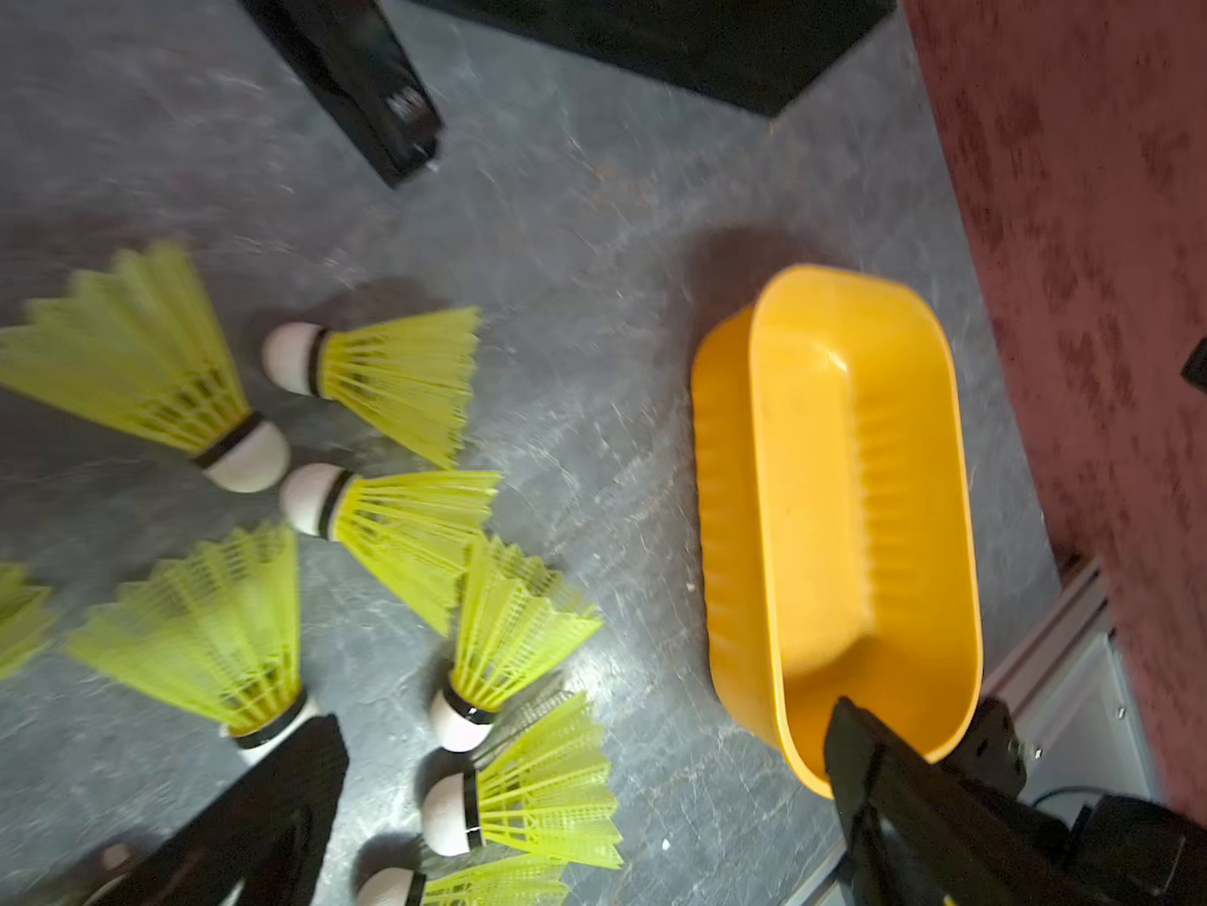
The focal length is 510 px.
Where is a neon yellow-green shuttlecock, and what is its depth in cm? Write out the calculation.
Location: (394, 369)
Edges: (264, 366), (471, 389)
Size in pixels = √((471 - 264)² + (389 - 366)²) = 208 px
True size ≈ 8.0 cm
Depth = focal length × true size / size in pixels = 510 × 8.0 / 208 = 19.6 cm
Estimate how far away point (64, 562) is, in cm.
17.7
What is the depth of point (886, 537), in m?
0.345
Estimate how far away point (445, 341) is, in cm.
19.2
